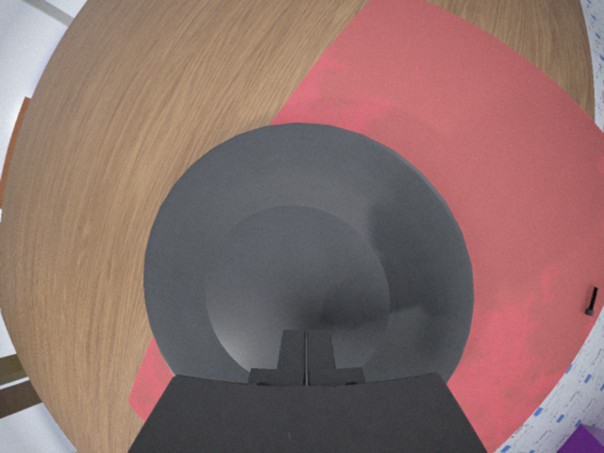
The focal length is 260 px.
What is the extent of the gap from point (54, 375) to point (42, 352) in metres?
0.054

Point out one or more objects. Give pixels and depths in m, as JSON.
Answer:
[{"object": "plate", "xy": [307, 259], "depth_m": 0.161}]

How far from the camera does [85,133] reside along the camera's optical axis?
0.239 metres

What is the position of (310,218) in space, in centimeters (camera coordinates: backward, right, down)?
(-16.1, 0.6, -0.5)

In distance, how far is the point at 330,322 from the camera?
0.156 meters

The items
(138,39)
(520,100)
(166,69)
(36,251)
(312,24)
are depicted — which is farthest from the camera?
(36,251)

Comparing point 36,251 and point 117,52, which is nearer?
point 117,52

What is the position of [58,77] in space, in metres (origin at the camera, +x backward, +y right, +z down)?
(-0.296, -0.495, -0.303)

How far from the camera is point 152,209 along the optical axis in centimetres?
19.9

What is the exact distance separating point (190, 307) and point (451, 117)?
0.757 feet

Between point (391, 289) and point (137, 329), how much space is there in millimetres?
230

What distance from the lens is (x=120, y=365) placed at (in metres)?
0.212

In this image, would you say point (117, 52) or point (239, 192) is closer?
point (239, 192)

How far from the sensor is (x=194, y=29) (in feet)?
0.657

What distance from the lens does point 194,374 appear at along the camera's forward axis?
0.166 meters

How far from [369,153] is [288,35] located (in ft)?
0.437

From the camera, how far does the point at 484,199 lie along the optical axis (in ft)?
0.453

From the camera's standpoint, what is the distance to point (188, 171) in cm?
16.2
